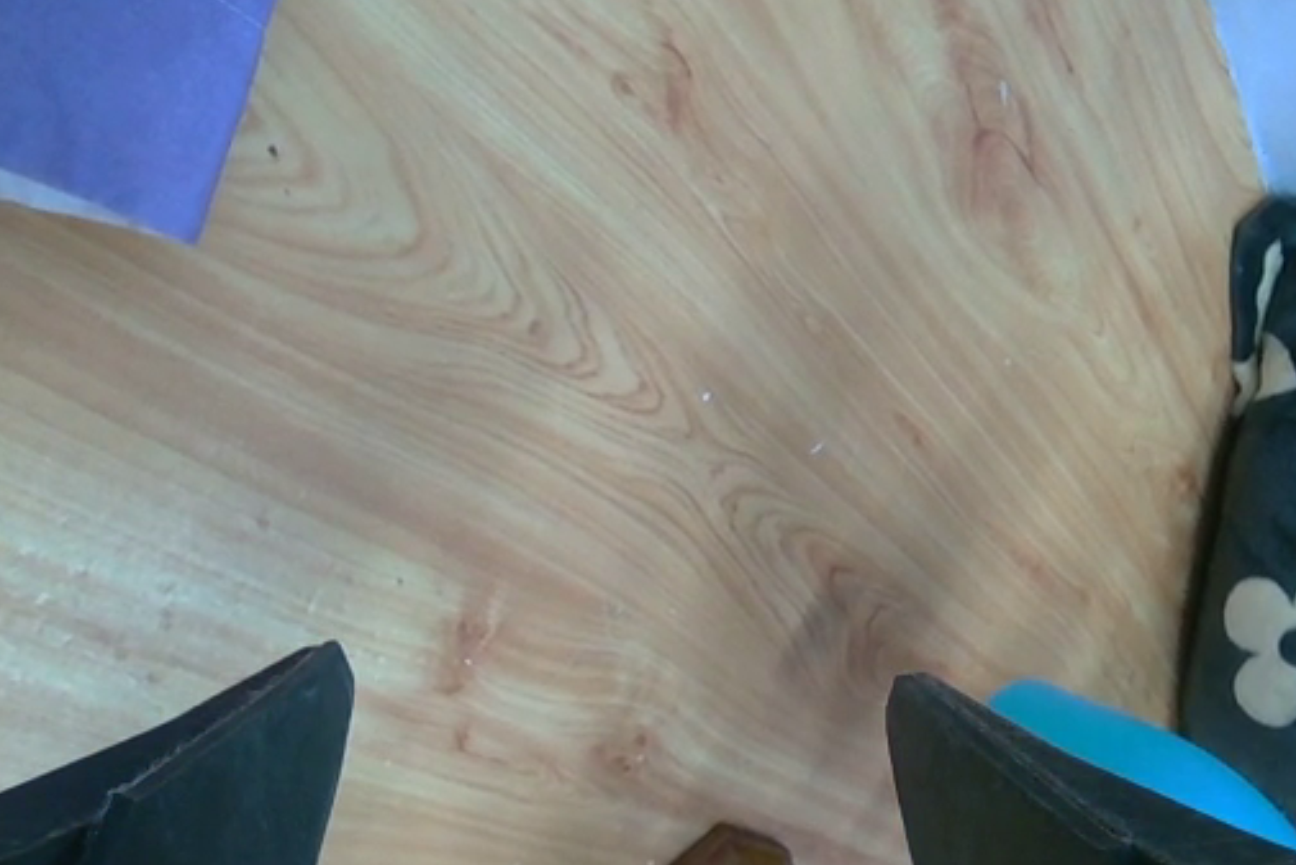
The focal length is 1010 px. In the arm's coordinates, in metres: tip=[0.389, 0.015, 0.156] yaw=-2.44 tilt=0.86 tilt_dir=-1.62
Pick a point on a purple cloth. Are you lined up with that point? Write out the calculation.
Purple cloth: at (73, 55)
Going straight down, the gripper lands at: (269, 492)
Offset right in the image ≈ -0.041 m
Offset up in the image ≈ 0.094 m
Image right, in the arm's axes = (cos(yaw), sin(yaw)) = (cos(-2.44), sin(-2.44)) = (-0.764, -0.645)
Image up, in the arm's axes = (-sin(yaw), cos(yaw)) = (0.645, -0.764)
Move = offset right × image right + offset up × image up = -0.041 × (-0.764, -0.645) + 0.094 × (0.645, -0.764) = (0.092, -0.045) m
Target = tip + move = (0.389, 0.015) + (0.092, -0.045) = (0.481, -0.030) m
Length of the move = √(0.092² + (-0.045)²) = 0.102 m
Lined up (within 0.02 m)? 0.102 ≥ 0.02, so no
